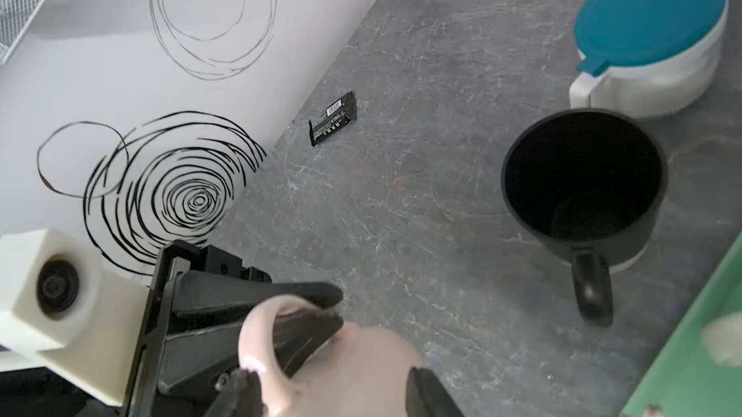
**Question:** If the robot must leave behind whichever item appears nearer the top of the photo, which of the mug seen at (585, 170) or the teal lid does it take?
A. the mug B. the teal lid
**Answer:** A

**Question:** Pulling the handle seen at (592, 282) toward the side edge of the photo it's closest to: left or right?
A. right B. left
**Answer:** A

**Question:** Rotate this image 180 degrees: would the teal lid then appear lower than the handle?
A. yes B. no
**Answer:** A

